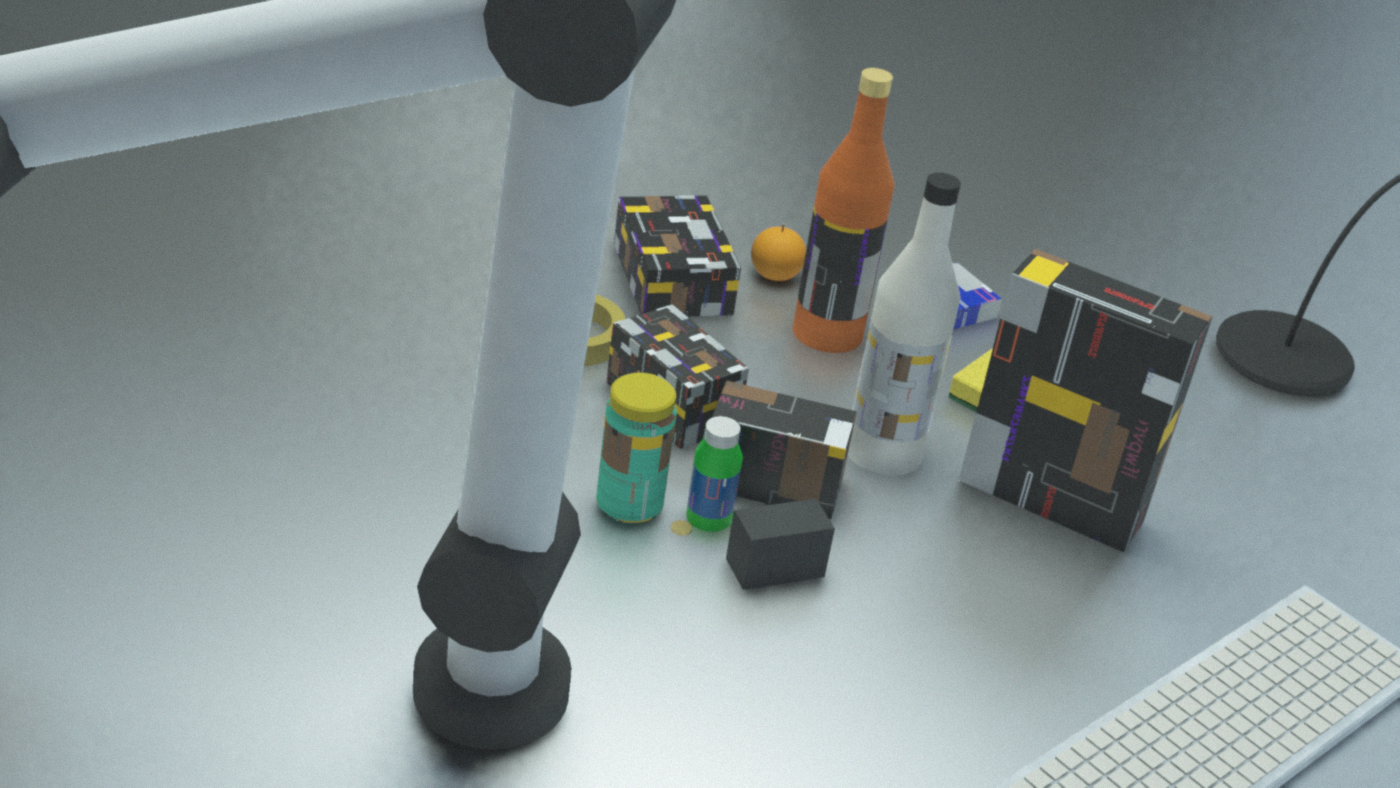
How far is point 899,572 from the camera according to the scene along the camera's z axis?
1.63 metres

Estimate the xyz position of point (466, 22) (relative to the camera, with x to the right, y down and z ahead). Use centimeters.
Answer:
(-13.8, -21.9, 107.6)

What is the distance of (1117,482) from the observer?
1660 mm

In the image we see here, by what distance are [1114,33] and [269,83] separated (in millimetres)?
1844

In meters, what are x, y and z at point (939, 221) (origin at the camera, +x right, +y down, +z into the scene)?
(0.211, -0.152, 1.610)

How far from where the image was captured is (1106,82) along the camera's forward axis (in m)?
2.54

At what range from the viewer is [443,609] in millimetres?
1338

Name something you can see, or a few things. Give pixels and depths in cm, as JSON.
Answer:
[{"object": "coin", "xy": [681, 527], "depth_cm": 164.2}, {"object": "box", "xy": [678, 363], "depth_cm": 172.9}]

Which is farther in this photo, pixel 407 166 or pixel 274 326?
pixel 407 166

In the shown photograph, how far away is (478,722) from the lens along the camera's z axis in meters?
1.38

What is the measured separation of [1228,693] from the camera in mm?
1532

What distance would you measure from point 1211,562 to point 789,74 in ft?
3.32

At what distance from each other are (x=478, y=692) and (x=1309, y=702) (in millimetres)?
695

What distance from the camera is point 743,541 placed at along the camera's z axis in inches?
61.85

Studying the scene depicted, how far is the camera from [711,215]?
78.26 inches

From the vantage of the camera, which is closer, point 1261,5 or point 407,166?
point 407,166

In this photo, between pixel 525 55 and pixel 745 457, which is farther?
pixel 745 457

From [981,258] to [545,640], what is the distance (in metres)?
0.86
